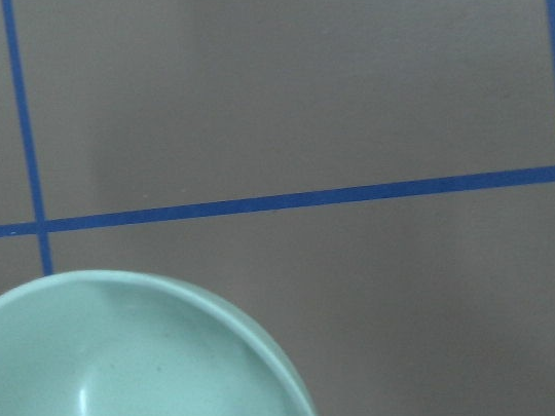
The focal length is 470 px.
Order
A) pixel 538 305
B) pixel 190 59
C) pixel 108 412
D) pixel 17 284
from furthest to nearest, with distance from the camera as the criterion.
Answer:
pixel 17 284, pixel 190 59, pixel 538 305, pixel 108 412

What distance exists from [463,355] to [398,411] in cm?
5.9

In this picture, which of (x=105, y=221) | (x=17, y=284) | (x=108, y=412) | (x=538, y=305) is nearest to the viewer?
(x=108, y=412)

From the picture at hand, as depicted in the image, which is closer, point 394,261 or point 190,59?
point 394,261

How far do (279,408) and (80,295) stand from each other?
3.39 inches

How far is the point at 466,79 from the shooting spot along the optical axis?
304 mm

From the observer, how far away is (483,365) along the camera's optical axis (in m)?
0.309

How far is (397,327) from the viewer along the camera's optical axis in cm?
32.2

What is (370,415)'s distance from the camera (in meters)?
0.330

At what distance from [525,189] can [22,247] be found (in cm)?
38.4

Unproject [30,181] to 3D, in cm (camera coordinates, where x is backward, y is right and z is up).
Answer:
(-39.0, -20.2, 2.2)

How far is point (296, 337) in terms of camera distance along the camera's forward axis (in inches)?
13.40

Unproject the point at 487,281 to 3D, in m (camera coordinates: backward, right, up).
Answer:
(-0.306, 0.137, -0.048)

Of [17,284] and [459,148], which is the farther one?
[17,284]

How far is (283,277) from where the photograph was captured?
341mm

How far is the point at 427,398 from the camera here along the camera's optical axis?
0.319 m

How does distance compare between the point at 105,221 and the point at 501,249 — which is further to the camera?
the point at 105,221

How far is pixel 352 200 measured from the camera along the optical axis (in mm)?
326

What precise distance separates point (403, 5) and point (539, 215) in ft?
0.527

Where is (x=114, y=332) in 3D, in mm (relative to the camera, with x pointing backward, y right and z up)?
(-184, -63, -48)

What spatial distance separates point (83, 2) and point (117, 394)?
30.9 centimetres

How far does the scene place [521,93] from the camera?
296mm

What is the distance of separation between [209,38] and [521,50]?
8.25 inches
